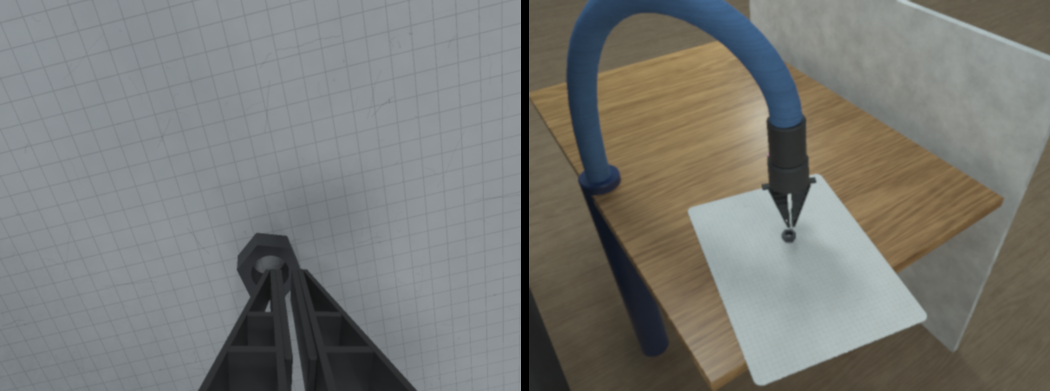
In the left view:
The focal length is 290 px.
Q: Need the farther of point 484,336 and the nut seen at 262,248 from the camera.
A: point 484,336
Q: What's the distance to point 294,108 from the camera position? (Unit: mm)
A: 122 millimetres
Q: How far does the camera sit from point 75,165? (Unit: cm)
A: 12.5 centimetres
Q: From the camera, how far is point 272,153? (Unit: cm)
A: 12.7 centimetres
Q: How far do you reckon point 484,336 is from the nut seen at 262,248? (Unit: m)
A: 0.137 metres
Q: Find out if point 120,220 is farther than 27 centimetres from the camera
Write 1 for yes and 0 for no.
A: 0
